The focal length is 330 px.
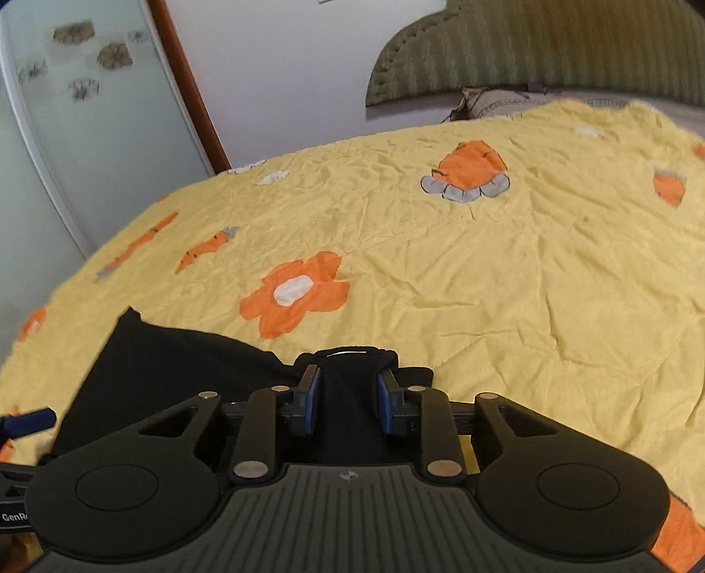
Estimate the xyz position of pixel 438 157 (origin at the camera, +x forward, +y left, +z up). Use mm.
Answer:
(427, -123, 199)

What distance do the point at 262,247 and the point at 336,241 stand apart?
3.68 inches

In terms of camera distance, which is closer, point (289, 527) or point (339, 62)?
point (289, 527)

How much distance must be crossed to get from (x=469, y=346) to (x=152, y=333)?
240mm

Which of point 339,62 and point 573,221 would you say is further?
point 339,62

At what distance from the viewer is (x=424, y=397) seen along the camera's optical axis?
0.09 m

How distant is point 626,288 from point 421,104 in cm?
126.1

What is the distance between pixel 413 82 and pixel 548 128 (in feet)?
2.80

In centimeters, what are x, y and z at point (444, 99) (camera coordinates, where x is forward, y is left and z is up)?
(111.6, -37.4, 79.7)

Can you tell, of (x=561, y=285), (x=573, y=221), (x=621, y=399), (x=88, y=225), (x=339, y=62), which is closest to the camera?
(x=621, y=399)

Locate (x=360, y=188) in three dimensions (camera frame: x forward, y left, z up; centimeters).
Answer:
(40.3, -1.1, 13.9)

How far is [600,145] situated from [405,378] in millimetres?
479

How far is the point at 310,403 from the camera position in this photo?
9.9 centimetres

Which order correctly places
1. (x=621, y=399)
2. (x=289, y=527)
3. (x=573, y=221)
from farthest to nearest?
(x=573, y=221) > (x=621, y=399) > (x=289, y=527)

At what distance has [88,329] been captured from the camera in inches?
13.64

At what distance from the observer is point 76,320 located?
0.38 m

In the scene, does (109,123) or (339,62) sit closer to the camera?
(109,123)

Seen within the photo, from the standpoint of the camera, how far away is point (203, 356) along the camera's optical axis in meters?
0.20

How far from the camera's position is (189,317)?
29.1cm

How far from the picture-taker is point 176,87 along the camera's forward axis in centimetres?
118.3

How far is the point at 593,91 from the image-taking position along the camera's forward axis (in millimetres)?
869

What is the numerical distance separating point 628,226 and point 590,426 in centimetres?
20.1

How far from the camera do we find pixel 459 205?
12.06 inches
